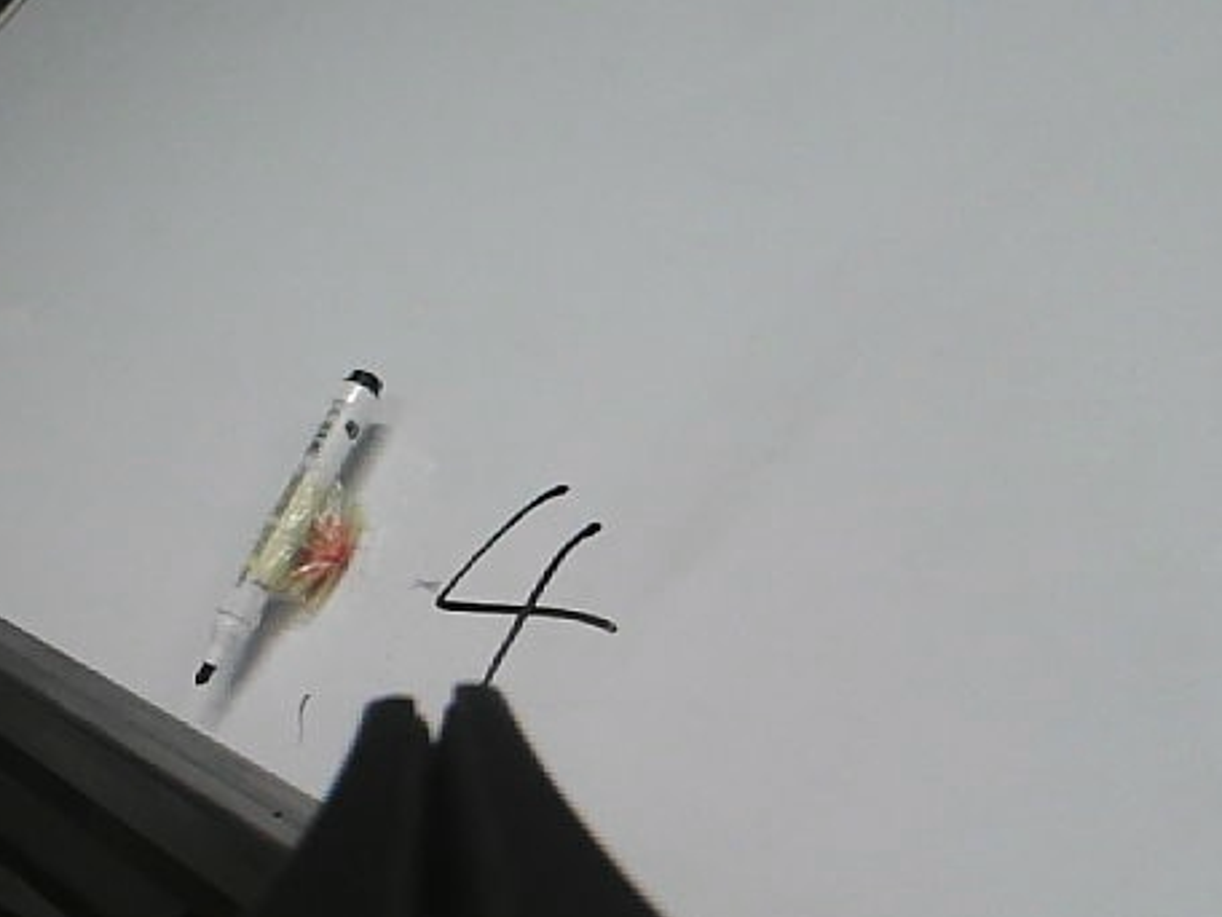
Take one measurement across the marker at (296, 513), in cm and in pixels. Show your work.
Physical size ≈ 12.7 cm
Edges: (204, 683), (371, 377)
Size in pixels = √((371 − 204)² + (683 − 377)²) = 349 px
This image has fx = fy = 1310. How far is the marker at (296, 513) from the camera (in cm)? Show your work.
Depth = focal length × physical size ÷ size in pixels = 1310 × 12.7 ÷ 349 = 47.7 cm
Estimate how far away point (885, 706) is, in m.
0.34
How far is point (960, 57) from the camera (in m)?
0.46
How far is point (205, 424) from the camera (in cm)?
56.7
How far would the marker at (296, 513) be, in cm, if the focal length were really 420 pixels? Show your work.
Depth = focal length × physical size ÷ size in pixels = 420 × 12.7 ÷ 349 = 15.3 cm
